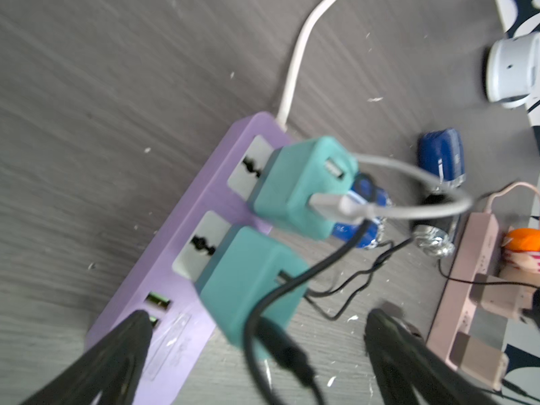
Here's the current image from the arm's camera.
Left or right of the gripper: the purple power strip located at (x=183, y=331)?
Left.

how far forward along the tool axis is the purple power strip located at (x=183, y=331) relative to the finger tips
0.4 in.

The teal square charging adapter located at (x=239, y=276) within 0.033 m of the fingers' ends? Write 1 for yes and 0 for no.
1

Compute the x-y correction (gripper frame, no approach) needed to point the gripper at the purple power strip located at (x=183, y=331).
1.4 in to the left and 0.8 in down.

